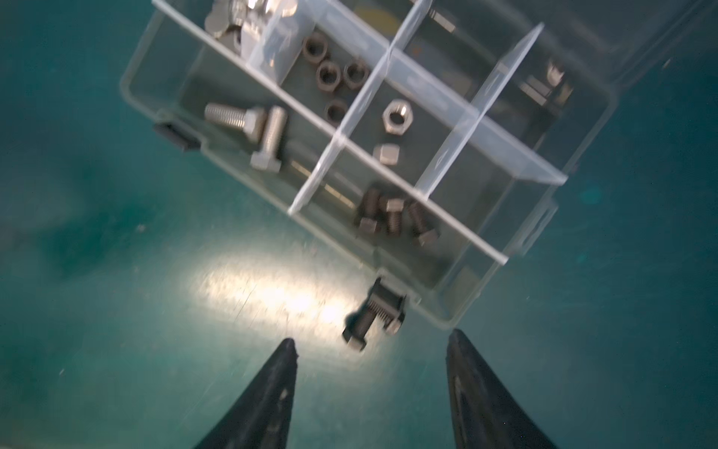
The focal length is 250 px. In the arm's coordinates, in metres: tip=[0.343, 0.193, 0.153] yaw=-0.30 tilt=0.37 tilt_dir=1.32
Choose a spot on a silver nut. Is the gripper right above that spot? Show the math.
Silver nut: pixel (397, 117)
Spot straight below the gripper: (362, 260)
Offset right in the image: about 0.029 m
Offset up in the image: about 0.118 m
Image right, in the arm's axes = (cos(yaw), sin(yaw)) = (cos(-0.30), sin(-0.30)) = (0.955, -0.296)
Image up, in the arm's axes = (-sin(yaw), cos(yaw)) = (0.296, 0.955)
Move = offset right * image right + offset up * image up = 0.029 * (0.955, -0.296) + 0.118 * (0.296, 0.955) = (0.063, 0.104) m
Target = tip + move = (0.343, 0.193) + (0.063, 0.104) = (0.406, 0.297) m
Distance to move = sqrt(0.063^2 + 0.104^2) = 0.122 m
Lined up (within 0.02 m)? 0.122 >= 0.02, so no
